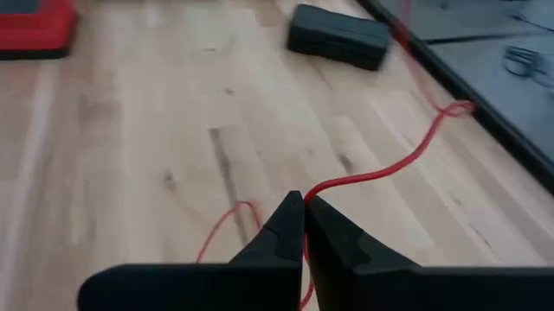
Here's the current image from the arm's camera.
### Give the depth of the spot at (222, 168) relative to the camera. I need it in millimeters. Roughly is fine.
Approx. 289 mm.

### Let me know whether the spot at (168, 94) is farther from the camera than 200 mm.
Yes.

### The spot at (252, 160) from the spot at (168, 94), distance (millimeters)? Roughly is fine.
Approx. 141 mm.

